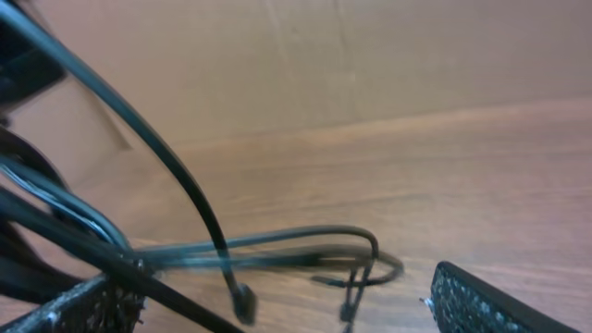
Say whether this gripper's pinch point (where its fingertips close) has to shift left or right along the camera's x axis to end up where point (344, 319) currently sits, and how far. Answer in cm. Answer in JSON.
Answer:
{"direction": "right", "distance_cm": 5.9}

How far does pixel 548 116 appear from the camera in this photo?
51.3 centimetres

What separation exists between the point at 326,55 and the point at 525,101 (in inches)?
15.68

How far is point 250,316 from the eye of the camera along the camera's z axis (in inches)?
14.95

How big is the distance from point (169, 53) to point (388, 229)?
2.244ft

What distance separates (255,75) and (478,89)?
481mm

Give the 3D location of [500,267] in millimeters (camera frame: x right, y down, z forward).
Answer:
(232, 115, 333)

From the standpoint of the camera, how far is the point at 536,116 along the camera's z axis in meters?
0.52

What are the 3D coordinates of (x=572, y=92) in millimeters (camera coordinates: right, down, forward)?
(503, -132, 537)

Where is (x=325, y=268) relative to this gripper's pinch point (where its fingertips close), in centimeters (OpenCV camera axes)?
(4.3, 10.5, 31.0)

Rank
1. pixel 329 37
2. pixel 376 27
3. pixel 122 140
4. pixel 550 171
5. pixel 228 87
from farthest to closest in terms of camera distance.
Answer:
pixel 122 140 > pixel 228 87 > pixel 329 37 > pixel 376 27 > pixel 550 171

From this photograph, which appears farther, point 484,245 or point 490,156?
point 490,156

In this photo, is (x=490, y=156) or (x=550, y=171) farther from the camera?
(x=490, y=156)

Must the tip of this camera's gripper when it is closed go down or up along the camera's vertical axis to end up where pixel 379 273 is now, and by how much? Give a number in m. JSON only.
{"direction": "down", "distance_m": 0.100}

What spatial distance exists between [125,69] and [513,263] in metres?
0.97

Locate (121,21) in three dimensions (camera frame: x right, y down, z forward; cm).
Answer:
(-43.9, -36.6, 76.0)

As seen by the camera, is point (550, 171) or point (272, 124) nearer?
point (550, 171)

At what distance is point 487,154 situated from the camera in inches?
19.05

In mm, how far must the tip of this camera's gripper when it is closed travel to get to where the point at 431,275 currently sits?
318

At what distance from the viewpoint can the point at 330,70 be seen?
66.1 cm

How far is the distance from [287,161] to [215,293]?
1.039 feet

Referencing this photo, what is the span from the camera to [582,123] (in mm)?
475

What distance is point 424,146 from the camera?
1.815 ft

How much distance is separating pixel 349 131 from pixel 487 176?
30.0cm

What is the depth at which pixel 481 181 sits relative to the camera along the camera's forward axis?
0.44m

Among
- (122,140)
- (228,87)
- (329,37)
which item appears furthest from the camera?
(122,140)

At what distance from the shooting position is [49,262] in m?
0.63
